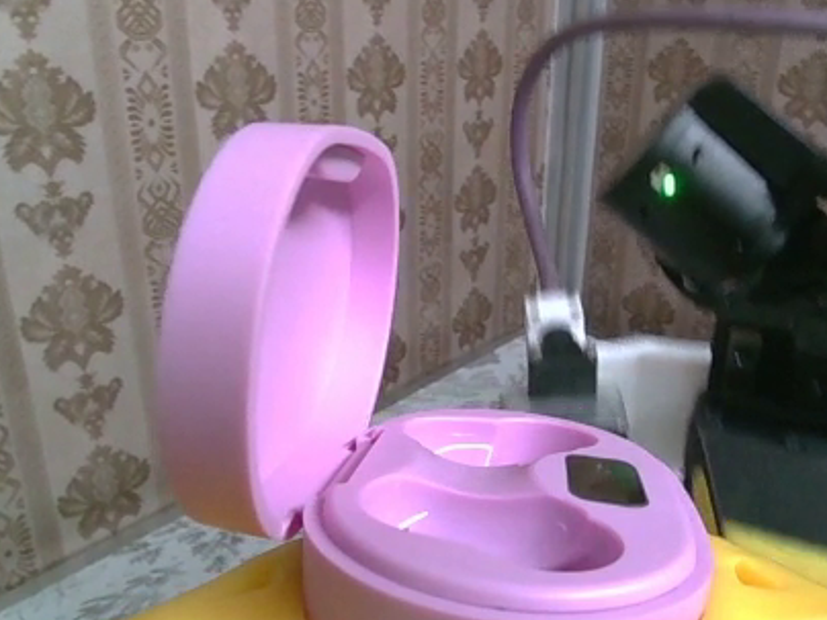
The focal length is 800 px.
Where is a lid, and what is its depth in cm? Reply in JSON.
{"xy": [260, 289], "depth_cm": 6.0}
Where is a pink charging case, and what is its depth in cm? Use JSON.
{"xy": [510, 565], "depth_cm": 6.4}
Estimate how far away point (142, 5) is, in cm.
51.3
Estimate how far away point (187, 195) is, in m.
0.57
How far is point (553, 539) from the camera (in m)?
0.08
